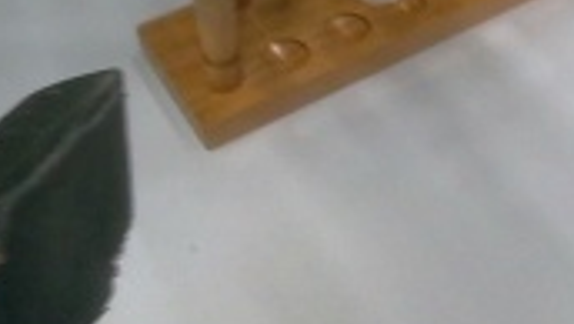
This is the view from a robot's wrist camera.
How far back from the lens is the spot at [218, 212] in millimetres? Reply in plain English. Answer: I'd estimate 267 millimeters.
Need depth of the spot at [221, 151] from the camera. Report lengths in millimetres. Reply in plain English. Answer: I'd say 283 millimeters.
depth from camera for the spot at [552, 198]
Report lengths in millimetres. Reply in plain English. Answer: The spot at [552, 198] sits about 261 millimeters away.
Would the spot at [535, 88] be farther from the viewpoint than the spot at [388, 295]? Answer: Yes.
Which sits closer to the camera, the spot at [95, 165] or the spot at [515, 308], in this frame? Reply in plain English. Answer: Looks like the spot at [95, 165].
